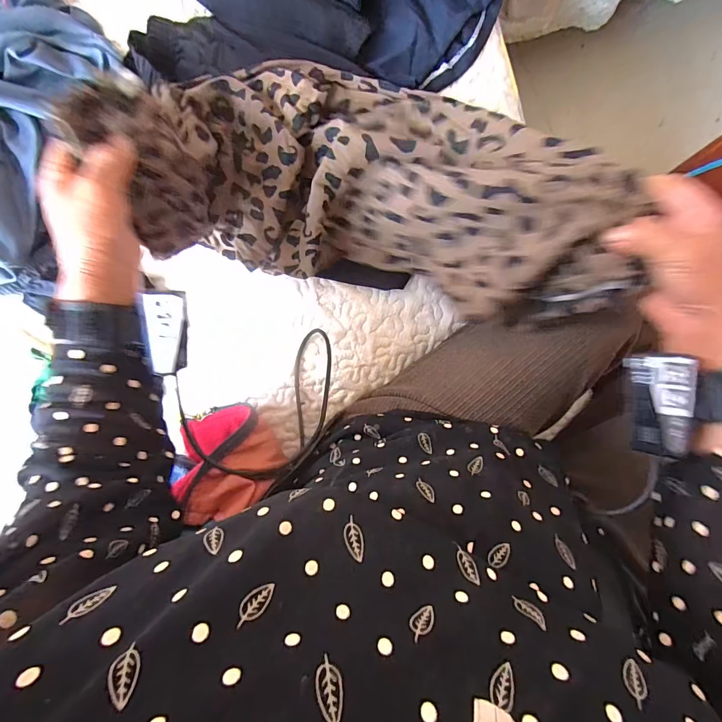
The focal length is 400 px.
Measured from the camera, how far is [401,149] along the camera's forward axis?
400mm

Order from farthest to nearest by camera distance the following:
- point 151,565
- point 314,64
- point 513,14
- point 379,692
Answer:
point 513,14 > point 314,64 > point 151,565 > point 379,692

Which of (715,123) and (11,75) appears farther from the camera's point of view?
(715,123)

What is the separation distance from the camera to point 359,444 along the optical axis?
0.360 metres

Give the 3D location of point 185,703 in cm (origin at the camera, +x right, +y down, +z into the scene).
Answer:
(-5.8, 11.3, 13.1)

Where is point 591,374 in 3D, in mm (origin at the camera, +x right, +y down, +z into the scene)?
(236, 14, 408)

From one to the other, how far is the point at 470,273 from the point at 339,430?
0.196 metres

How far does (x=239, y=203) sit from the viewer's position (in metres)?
0.456

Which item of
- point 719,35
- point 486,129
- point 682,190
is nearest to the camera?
point 682,190

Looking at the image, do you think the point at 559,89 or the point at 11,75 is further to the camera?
the point at 559,89

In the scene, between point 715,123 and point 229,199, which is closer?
point 229,199

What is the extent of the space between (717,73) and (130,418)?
48.86 inches

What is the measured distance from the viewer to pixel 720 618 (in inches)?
9.39

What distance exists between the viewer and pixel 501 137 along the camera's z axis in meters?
0.378

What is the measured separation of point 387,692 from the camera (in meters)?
0.147

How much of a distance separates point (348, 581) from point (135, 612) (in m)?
0.089

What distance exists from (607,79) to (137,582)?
1.191 m

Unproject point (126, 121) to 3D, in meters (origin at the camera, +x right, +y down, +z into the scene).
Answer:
(-0.191, -0.195, 0.325)

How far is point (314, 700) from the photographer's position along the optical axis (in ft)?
0.456

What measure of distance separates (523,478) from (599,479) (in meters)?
0.127

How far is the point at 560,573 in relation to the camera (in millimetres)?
238

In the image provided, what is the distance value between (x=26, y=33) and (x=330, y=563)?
2.228ft

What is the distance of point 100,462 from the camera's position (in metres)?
0.296
